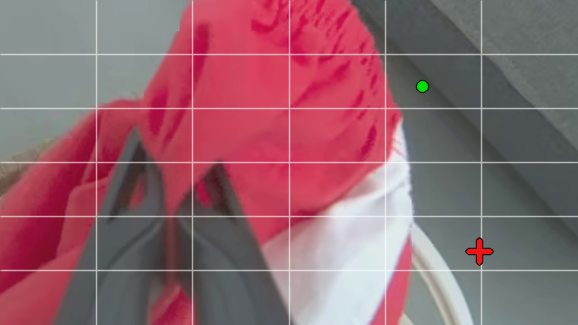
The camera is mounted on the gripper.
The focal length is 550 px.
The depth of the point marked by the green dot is 0.503 metres.
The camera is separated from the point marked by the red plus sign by 0.461 metres.
